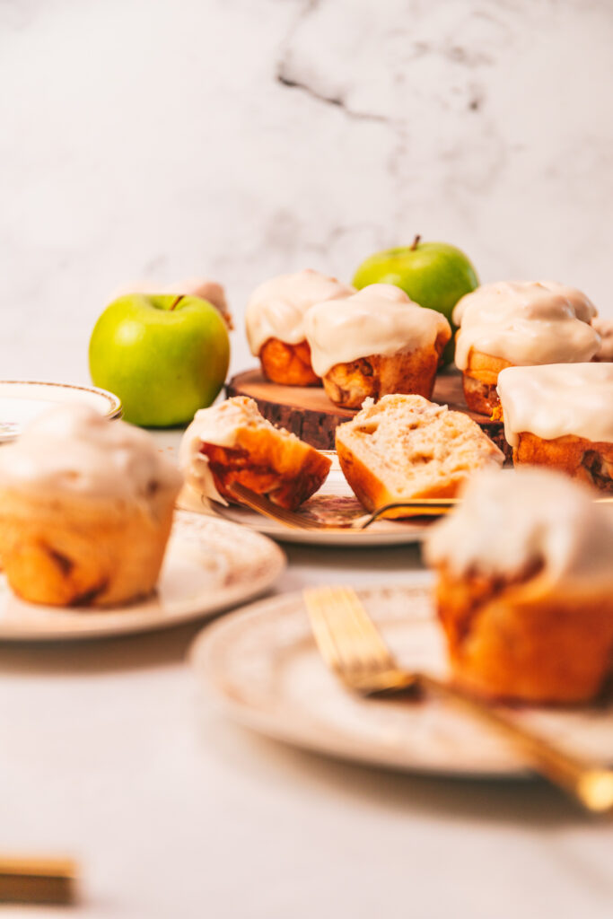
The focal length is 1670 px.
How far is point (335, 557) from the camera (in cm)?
78.7
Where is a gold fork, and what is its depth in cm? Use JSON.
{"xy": [354, 524], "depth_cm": 81.5}
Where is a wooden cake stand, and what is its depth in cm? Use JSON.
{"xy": [328, 416], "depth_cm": 104.9}
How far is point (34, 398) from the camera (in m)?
0.999
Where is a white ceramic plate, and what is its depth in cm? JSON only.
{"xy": [319, 502], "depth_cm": 87.1}
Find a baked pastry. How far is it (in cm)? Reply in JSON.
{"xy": [410, 450], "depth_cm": 86.5}
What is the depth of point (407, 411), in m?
0.891
